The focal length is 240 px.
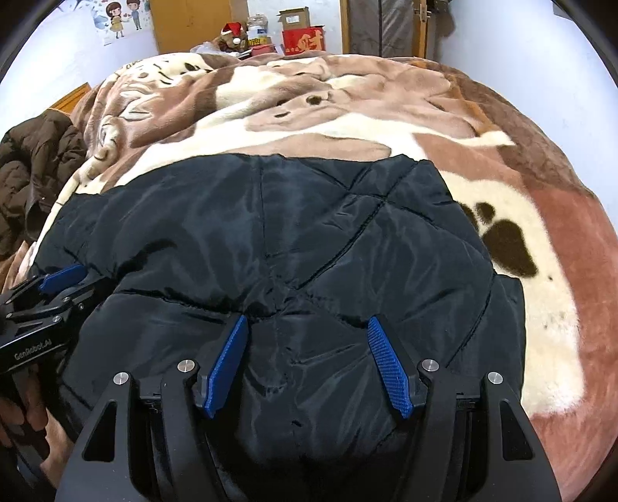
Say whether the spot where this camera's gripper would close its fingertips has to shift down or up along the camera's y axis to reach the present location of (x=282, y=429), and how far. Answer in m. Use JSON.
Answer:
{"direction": "down", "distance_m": 0.035}

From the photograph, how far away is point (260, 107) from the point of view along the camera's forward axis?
436mm

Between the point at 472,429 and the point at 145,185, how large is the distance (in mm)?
245

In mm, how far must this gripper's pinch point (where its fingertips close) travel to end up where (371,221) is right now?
70

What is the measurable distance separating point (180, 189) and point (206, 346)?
0.113 m

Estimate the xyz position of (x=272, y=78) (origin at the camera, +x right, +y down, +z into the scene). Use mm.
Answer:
(-85, -439, 452)

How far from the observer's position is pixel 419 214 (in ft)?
0.458

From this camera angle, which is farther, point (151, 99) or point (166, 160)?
point (151, 99)

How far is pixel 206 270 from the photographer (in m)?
0.121

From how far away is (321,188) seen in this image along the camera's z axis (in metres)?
0.148

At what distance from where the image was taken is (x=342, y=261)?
124mm

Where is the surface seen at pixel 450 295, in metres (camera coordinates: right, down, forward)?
(0.078, 0.019, 0.111)

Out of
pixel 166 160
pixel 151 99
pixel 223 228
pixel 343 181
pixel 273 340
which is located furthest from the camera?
pixel 151 99

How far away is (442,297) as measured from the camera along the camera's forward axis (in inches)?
4.38

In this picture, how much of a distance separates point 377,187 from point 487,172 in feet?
0.728

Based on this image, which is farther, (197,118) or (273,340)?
(197,118)

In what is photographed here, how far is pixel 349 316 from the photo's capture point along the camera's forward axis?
0.113 m

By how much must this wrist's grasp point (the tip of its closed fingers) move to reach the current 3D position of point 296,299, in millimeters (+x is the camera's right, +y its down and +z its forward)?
(-6, -17, -11)

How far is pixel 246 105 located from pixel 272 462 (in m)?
0.568

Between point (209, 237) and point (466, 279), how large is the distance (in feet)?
0.492

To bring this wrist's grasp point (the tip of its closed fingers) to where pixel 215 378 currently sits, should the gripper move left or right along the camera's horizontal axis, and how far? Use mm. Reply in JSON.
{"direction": "left", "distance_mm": 32}

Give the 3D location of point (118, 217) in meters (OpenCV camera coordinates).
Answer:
(-0.146, -0.033, 0.139)

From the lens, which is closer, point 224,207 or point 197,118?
point 224,207

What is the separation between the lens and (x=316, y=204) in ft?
0.463

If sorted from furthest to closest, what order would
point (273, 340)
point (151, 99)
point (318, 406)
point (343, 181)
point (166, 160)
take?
point (151, 99) → point (166, 160) → point (343, 181) → point (273, 340) → point (318, 406)

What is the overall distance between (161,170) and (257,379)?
173 mm

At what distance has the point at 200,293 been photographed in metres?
0.116
